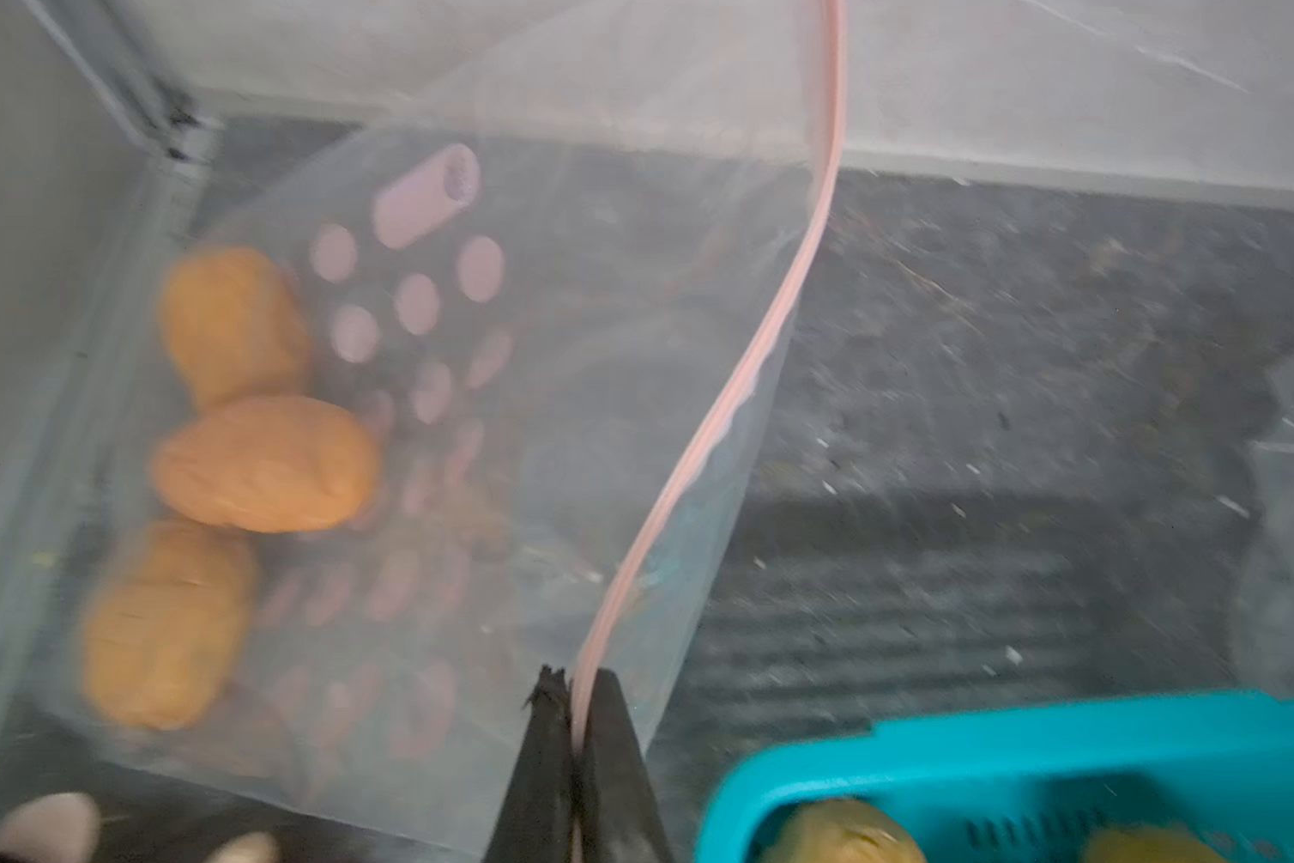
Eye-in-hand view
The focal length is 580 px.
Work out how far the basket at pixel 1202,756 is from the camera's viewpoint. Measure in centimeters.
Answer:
18.3
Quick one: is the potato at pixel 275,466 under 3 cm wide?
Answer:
No.
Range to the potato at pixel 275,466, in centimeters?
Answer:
26.6
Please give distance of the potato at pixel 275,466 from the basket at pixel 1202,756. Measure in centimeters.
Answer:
35.6
